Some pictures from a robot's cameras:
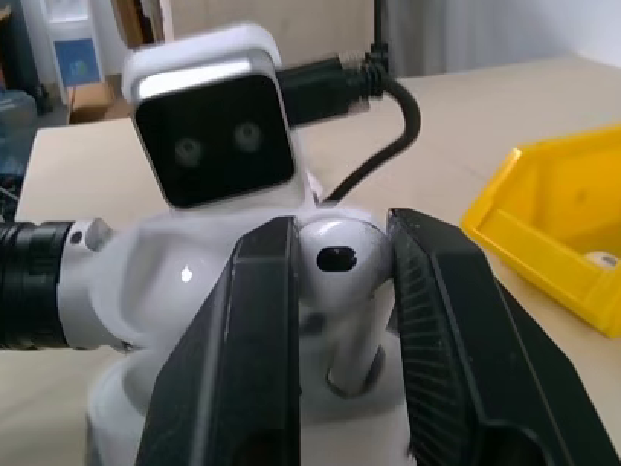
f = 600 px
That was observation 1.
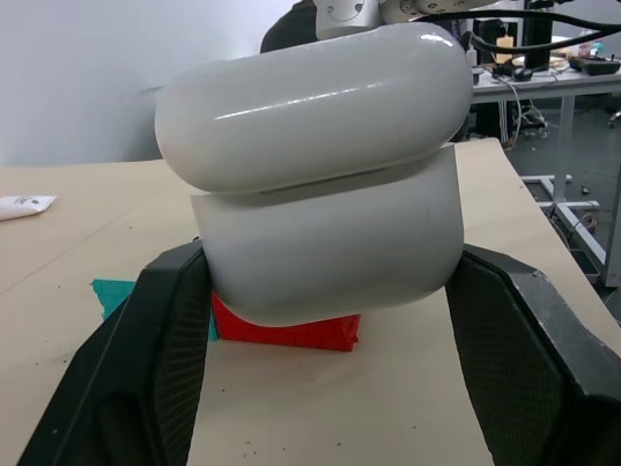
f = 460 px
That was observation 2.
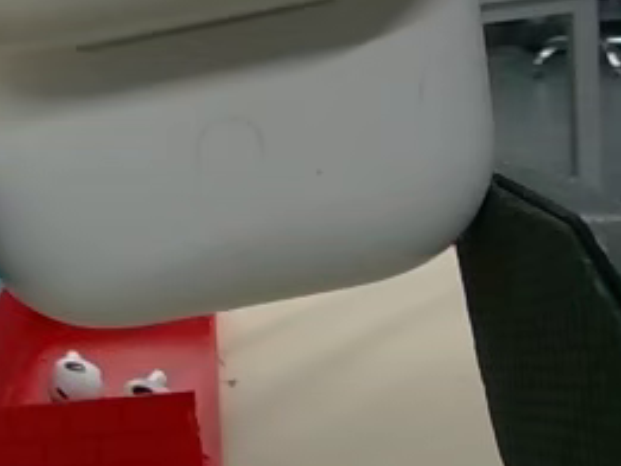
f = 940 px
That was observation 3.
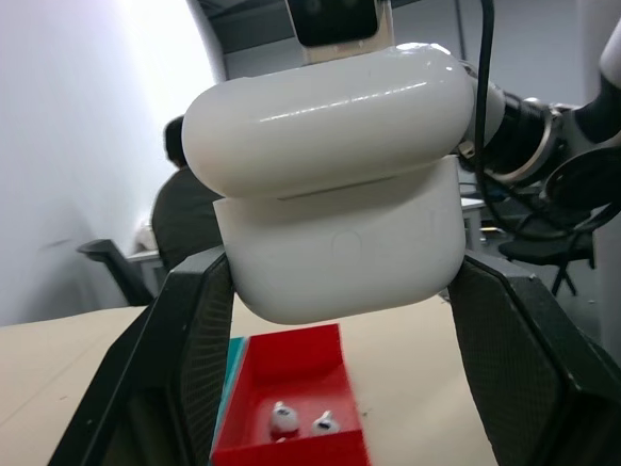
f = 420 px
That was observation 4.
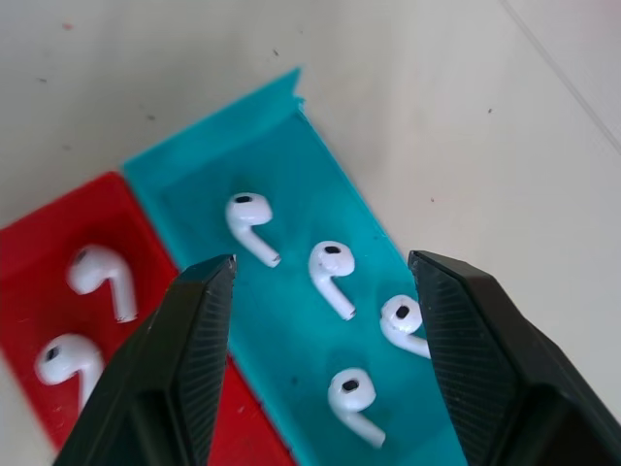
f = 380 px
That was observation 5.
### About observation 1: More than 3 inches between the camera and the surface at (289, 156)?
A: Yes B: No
A

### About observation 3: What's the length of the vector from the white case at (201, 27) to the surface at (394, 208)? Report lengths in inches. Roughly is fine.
1 inch

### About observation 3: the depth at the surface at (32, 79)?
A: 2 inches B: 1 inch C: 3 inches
C

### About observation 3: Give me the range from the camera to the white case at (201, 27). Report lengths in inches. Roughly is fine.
3 inches

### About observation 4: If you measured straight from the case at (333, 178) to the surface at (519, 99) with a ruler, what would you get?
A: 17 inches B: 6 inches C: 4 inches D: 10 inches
D

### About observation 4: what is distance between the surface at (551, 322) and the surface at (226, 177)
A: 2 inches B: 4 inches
A

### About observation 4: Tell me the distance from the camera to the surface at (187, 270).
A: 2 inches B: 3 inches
B

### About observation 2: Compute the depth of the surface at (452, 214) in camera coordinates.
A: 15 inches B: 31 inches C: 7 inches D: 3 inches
D

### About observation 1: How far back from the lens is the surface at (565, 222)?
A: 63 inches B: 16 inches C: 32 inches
B

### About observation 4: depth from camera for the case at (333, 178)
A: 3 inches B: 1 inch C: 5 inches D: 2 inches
A

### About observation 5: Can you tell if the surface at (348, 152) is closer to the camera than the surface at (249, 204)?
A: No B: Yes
A

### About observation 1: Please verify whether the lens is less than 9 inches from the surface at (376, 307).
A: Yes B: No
A

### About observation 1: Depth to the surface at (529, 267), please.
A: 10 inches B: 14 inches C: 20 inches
B

